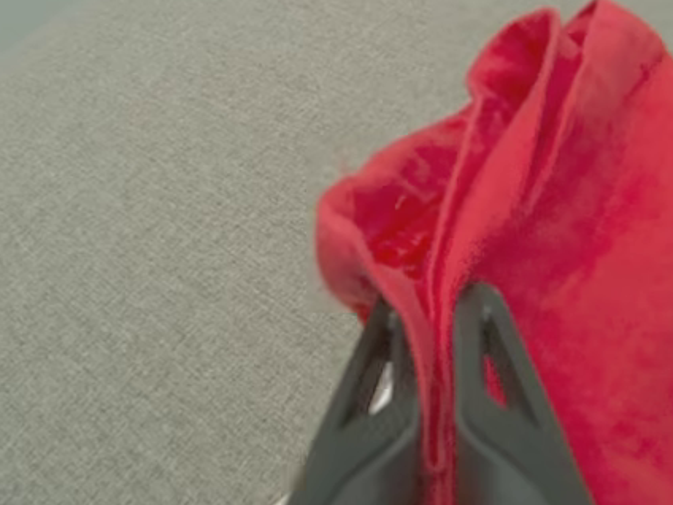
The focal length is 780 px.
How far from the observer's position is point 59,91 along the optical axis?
420mm

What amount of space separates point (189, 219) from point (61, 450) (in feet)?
0.32

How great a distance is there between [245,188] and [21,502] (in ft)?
0.45

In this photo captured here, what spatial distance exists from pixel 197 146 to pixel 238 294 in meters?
0.09

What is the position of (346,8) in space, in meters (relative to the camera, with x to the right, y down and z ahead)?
(0.006, -0.122, 0.393)

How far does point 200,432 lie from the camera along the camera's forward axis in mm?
247

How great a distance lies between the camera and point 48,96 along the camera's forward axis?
0.42 meters

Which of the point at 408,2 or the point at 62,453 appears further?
the point at 408,2

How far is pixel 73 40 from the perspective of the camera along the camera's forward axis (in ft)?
1.53

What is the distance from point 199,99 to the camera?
0.37 meters

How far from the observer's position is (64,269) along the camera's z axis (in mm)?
318

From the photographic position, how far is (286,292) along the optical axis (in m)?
0.27

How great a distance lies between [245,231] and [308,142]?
0.05 m

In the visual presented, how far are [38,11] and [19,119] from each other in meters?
0.68

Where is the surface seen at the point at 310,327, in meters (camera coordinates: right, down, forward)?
(-0.008, 0.025, 0.258)

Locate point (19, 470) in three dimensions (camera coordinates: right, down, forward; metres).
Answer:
(-0.102, 0.071, 0.262)

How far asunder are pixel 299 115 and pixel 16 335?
141 millimetres

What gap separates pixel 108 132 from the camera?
14.78 inches

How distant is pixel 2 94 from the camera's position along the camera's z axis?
1.458 feet
